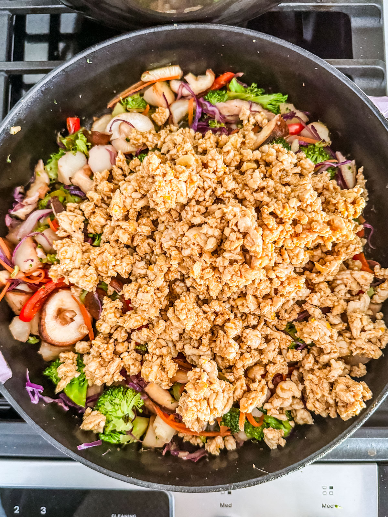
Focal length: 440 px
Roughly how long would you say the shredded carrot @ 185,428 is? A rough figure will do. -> 0.05 metres.
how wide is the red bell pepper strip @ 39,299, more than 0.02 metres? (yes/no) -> no
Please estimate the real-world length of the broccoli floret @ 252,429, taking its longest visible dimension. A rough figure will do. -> About 0.05 metres, I think.
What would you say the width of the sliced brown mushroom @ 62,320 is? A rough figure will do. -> Just about 0.04 metres.
